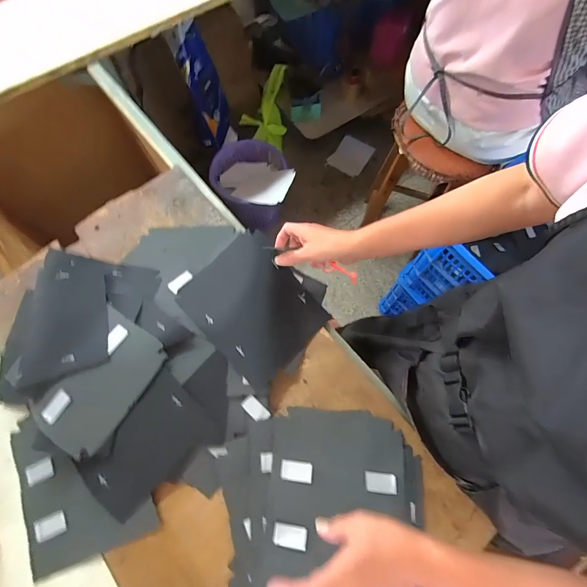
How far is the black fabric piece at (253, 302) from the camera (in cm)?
50.1
